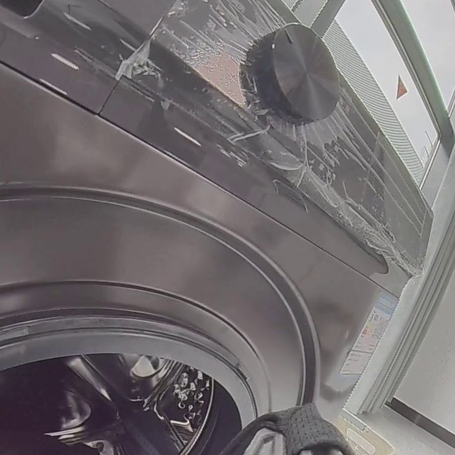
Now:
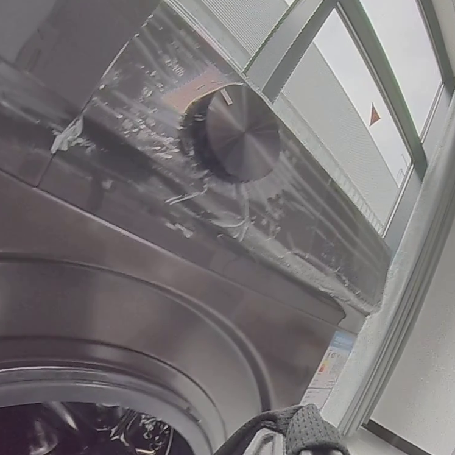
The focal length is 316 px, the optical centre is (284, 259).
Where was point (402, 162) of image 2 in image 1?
[426, 139]
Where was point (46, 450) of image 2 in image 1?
[78, 422]
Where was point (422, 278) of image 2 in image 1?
[448, 255]
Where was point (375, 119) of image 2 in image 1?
[402, 92]
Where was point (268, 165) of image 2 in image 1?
[327, 108]
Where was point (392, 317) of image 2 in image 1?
[418, 294]
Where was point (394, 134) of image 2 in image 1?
[421, 108]
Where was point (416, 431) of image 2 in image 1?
[439, 410]
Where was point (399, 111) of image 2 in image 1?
[426, 84]
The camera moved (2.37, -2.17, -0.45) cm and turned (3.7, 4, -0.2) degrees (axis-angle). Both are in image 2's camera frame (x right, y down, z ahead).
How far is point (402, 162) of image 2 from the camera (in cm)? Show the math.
In image 1: (426, 139)
Lens distortion: too large to triangulate
Depth by eye ≈ 202.6 cm
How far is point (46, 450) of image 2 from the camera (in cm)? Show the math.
In image 1: (78, 422)
Lens distortion: too large to triangulate
Depth by eye ≈ 41.6 cm
